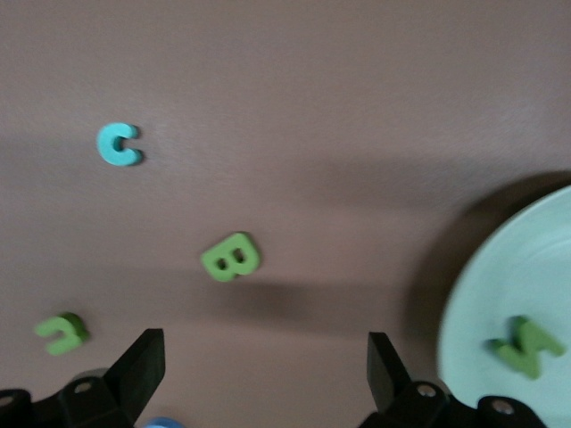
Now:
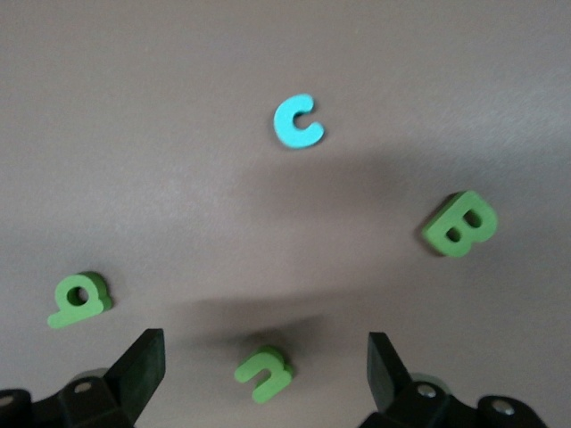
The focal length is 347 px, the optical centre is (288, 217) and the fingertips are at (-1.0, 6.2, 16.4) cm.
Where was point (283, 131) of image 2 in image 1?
[104, 150]
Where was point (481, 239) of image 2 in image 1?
[243, 272]
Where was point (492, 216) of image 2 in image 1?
[255, 257]
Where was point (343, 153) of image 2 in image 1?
[151, 178]
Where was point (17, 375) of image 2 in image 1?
out of view
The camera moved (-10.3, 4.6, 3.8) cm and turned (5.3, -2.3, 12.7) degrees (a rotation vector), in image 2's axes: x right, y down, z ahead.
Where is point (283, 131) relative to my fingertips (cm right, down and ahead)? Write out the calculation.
Same point in image 1: (104, 150)
Lens distortion: small
With the camera's turn undone = (104, 150) rotated by (-5.3, 2.3, -12.7) degrees = (116, 223)
Disparity in x = 116 − 283 = -167 px
Pixels from centre = 116 − 288 = -172 px
Depth = (focal length × move right − pixels from centre × move ahead) / disparity = (347 × (-10.3) − (-172) × 3.8) / (-167) = (-3574.1 − (-653.6)) / (-167) = -2920.5 / (-167) = 17.5 cm
Right of the camera = (x − centre x) × depth / focal length = (283 − 288) × 17.5 / 347 = -0.3 cm
Down from the camera = (y − centre y) × depth / focal length = (131 − 217) × 17.5 / 347 = -4.3 cm
From the fingertips = (right, down, depth) − fingertips = (-0.3, -4.3, 17.5) − (-1.0, 6.2, 16.4) = (0.7, -10.5, 1.1) cm
Between the fingers? no
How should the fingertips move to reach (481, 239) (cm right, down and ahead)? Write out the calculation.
Same point in image 1: (243, 272)
Lens distortion: small
With the camera's turn undone = (243, 272) rotated by (-5.3, 2.3, -12.7) degrees = (273, 312)
Disparity in x = 273 − 481 = -208 px
Pixels from centre = 273 − 288 = -15 px
Depth = (focal length × move right − pixels from centre × move ahead) / disparity = (347 × (-10.3) − (-15) × 3.8) / (-208) = (-3574.1 − (-57)) / (-208) = -3517.1 / (-208) = 16.9 cm
Right of the camera = (x − centre x) × depth / focal length = (481 − 288) × 16.9 / 347 = 9.4 cm
Down from the camera = (y − centre y) × depth / focal length = (239 − 217) × 16.9 / 347 = 1.1 cm
From the fingertips = (right, down, depth) − fingertips = (9.4, 1.1, 16.9) − (-1.0, 6.2, 16.4) = (10.4, -5.1, 0.5) cm
Between the fingers? no
